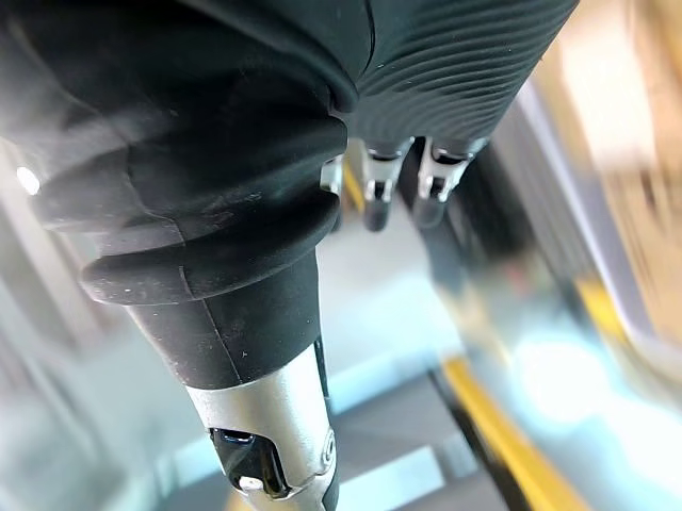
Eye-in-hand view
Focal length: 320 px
[request] Is pixel (x=370, y=180) nearer the camera than pixel (x=310, y=314) is? Return a boolean.
[reply] False
[request] Need depth of pixel (x=324, y=395) from the camera. I need it in centimetres. Leave out the unit.
[reply] 10.5
[request] What's the range from the camera to pixel (x=149, y=47)? I need it in centimetres. Leave out the unit.
[reply] 3.9
[request] Find the depth of pixel (x=287, y=295). I need it in centimetres. Leave out the unit.
[reply] 7.5
[request] Depth estimate for pixel (x=322, y=394), please. I need it in centimetres. Leave out the unit.
[reply] 10.3
[request] I want to know how far pixel (x=322, y=394) is from pixel (x=310, y=314). I need it in centimetres. Leave out the unit.
[reply] 3.4
[request] Compute the depth of pixel (x=258, y=15) in camera coordinates. I need it in centimetres. Leave out the unit.
[reply] 4.5
